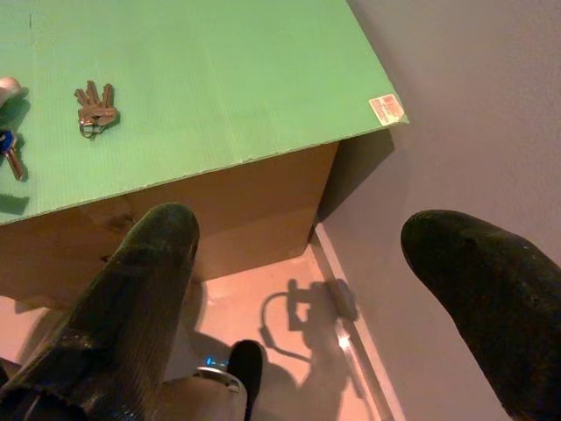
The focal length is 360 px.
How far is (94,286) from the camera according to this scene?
2.58 inches

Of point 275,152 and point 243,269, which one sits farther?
point 243,269

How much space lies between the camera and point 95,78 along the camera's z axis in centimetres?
31.5

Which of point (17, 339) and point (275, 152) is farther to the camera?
point (17, 339)

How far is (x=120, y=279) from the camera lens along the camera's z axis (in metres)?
0.066

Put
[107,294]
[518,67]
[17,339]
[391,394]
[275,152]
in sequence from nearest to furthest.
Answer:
[107,294] < [518,67] < [275,152] < [391,394] < [17,339]

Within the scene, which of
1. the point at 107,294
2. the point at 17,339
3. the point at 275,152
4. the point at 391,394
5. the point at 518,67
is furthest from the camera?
the point at 17,339

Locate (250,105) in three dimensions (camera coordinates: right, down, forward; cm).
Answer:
(-2.3, -9.1, 30.9)

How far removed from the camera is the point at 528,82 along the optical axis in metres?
0.220

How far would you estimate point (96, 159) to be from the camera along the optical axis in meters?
0.284

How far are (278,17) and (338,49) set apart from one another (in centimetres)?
7.1

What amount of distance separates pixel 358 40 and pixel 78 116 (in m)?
0.267

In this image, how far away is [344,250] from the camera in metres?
0.654

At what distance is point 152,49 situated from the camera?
1.084 ft

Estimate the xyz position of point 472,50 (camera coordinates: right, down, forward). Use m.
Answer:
(0.140, -0.114, 0.251)

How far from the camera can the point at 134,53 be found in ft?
1.075

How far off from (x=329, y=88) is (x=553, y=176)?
0.184 metres

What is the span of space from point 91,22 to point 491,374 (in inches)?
16.16

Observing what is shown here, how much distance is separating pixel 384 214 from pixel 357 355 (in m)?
0.396

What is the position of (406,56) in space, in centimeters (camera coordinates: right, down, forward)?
(11.9, -14.1, 32.4)

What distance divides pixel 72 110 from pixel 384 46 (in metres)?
0.297

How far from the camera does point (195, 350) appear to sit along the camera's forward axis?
2.413ft

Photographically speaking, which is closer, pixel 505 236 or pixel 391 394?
pixel 505 236
